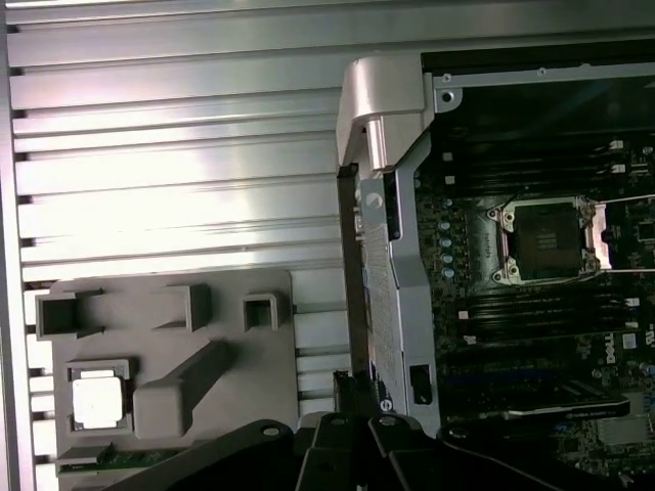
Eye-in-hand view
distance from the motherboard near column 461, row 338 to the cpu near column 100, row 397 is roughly 32 cm
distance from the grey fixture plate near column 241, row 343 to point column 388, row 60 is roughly 26 cm
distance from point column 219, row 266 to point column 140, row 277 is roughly 7 cm
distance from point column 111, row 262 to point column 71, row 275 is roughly 4 cm
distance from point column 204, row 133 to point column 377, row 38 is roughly 18 cm
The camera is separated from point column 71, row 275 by 37 cm.
